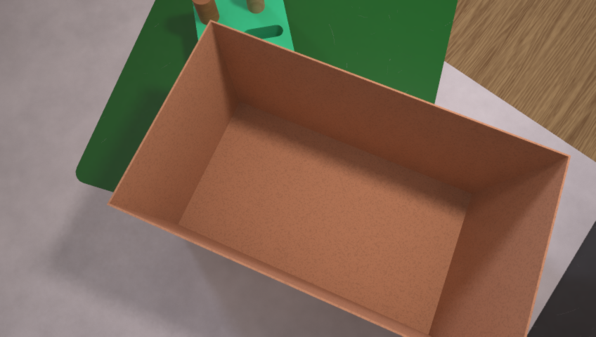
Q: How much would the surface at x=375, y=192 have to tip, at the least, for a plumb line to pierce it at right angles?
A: 0 deg
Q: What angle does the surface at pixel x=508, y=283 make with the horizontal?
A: 90 deg
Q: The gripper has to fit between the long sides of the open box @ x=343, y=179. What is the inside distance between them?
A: 19cm
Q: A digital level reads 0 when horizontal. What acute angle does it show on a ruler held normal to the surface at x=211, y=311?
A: 90 deg
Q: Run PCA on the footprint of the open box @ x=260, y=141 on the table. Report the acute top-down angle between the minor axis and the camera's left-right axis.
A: 67 deg
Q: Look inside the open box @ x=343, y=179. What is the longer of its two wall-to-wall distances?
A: 34cm
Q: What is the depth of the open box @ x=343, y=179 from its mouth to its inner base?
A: 17cm
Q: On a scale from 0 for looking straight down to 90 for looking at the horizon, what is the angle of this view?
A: 14 deg
